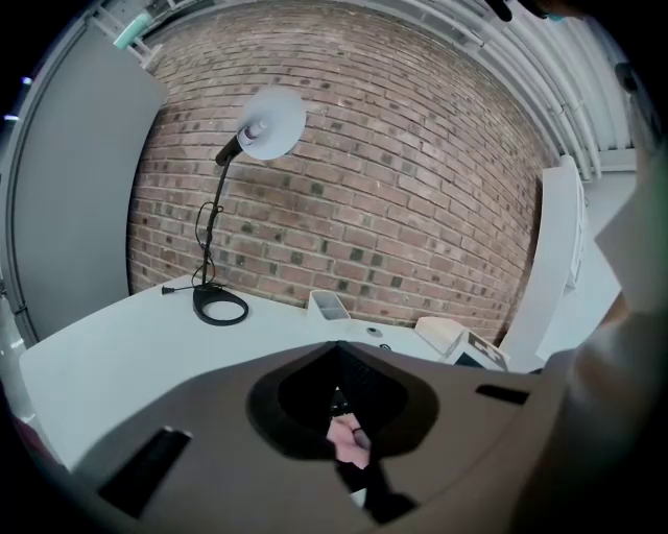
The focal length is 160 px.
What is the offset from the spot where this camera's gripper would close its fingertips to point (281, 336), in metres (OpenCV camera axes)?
(-0.140, 0.122, 0.249)

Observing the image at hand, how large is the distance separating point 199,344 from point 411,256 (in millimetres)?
656

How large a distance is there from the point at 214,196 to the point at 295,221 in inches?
11.98

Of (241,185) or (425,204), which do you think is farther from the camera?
(425,204)

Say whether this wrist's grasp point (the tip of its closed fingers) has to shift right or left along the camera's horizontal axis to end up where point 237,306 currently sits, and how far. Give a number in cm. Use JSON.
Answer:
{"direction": "left", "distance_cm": 29.6}

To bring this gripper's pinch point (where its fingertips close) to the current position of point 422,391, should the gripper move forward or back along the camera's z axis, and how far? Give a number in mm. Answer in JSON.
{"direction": "back", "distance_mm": 64}

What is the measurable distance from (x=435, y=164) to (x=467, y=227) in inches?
11.47

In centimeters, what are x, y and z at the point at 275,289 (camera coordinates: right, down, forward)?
(-20.6, 8.2, 51.8)

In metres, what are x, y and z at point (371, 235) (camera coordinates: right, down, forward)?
(0.120, -0.102, 0.511)

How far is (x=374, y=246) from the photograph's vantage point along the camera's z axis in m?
0.519

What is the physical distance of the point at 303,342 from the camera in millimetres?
360

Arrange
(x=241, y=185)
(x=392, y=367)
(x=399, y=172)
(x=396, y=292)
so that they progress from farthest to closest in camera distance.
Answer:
(x=396, y=292) → (x=399, y=172) → (x=241, y=185) → (x=392, y=367)

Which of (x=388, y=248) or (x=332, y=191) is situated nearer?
(x=332, y=191)

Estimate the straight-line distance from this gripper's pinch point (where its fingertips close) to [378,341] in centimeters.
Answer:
40.0

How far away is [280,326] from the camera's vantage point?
0.393m

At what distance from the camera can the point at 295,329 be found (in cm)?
40.5

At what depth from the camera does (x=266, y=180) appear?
443 millimetres

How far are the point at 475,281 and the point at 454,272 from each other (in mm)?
164

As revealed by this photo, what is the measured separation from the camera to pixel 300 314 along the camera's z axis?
0.487 m

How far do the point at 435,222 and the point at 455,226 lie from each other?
4.19 inches

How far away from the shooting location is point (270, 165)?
1.420ft

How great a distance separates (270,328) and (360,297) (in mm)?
317

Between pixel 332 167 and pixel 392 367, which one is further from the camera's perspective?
pixel 332 167

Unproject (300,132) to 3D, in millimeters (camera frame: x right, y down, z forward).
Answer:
(-76, -291, 280)

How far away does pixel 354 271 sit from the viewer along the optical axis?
0.532 meters

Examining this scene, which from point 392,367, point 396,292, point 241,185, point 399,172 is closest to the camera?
point 392,367

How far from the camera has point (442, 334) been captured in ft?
1.444
